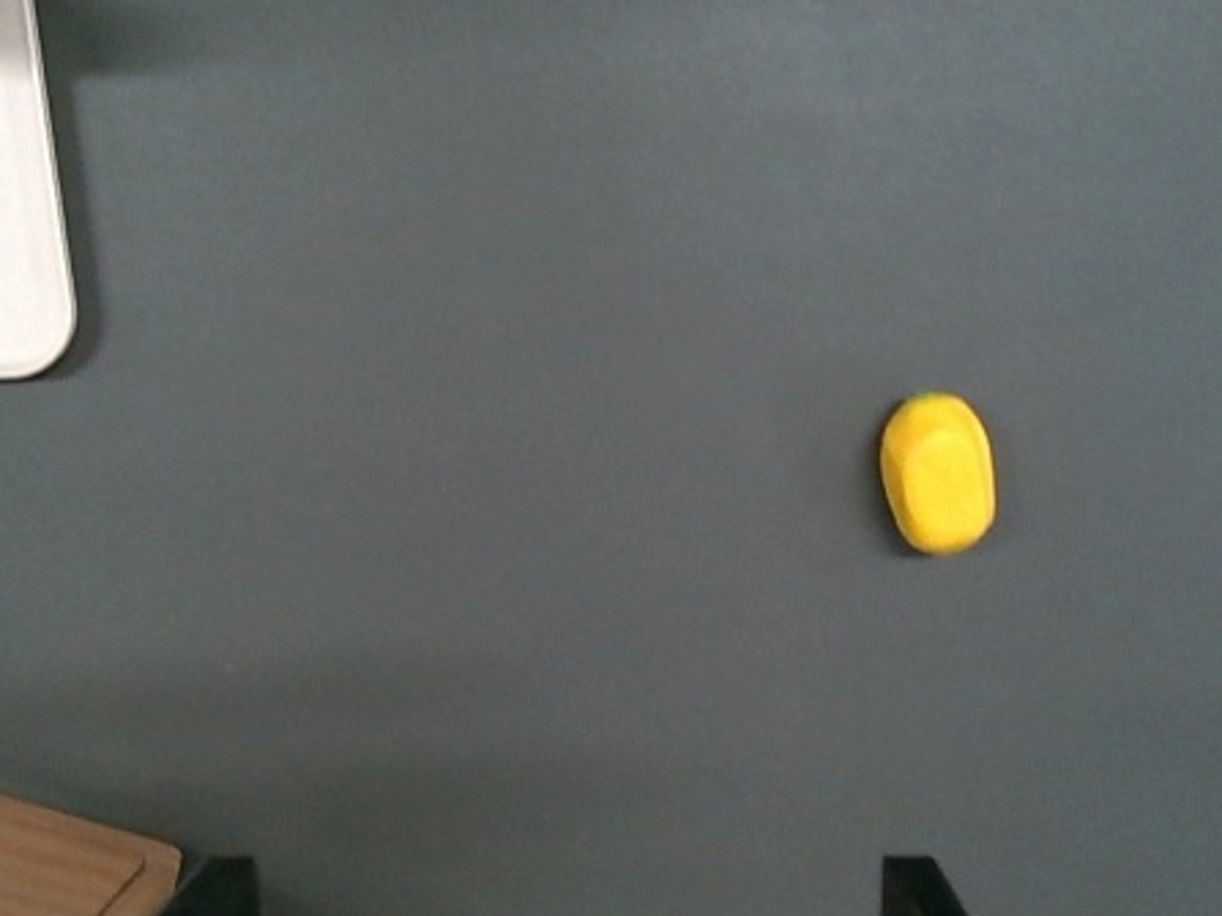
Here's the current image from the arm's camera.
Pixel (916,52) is zero centimetres above the table.
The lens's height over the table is fifty-four centimetres.
